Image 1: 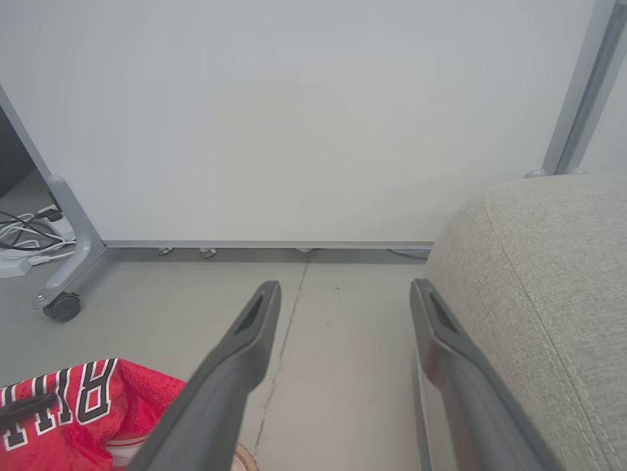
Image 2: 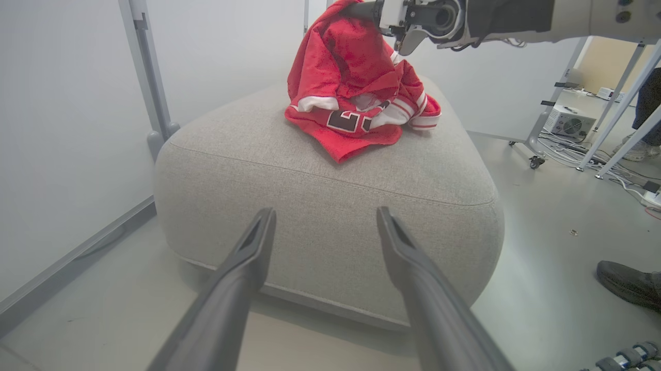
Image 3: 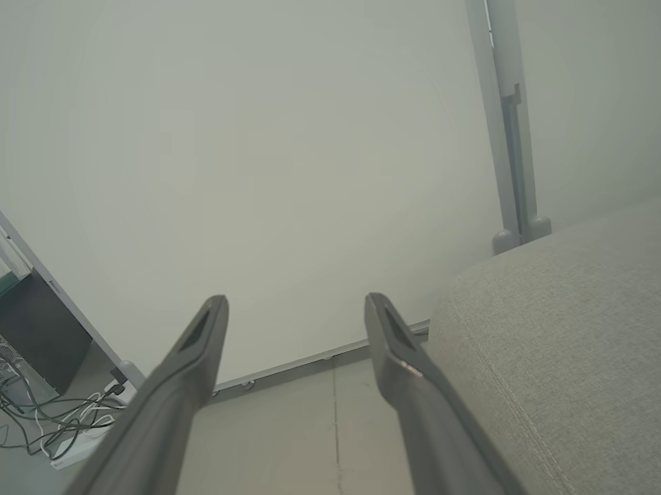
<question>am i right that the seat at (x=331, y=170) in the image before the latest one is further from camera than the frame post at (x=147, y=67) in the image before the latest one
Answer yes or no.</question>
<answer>No.</answer>
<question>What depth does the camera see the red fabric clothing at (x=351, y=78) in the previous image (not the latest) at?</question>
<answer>It's 0.351 meters away.</answer>
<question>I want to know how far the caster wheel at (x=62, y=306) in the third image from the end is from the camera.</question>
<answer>Approximately 0.667 meters.</answer>
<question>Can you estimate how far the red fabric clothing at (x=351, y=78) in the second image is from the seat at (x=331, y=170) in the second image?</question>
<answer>0.135 meters or so.</answer>
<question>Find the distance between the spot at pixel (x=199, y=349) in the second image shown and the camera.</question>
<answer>It's roughly 0.052 meters from the lens.</answer>
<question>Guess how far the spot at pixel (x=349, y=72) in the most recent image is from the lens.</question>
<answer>I'd say 0.580 meters.</answer>
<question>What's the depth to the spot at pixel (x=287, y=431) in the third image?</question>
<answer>Depth: 0.744 meters.</answer>
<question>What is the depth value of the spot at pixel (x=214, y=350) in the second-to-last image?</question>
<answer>Depth: 0.053 meters.</answer>
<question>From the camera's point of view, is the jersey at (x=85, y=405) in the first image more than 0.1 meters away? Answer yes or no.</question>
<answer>Yes.</answer>
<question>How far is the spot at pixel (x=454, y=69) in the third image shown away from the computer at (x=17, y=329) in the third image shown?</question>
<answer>Somewhere around 1.662 meters.</answer>
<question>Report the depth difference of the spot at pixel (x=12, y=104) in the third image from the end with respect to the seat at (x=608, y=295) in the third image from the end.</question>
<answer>0.411 meters farther.</answer>
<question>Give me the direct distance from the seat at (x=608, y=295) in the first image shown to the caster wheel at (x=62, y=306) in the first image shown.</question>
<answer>Approximately 0.837 meters.</answer>
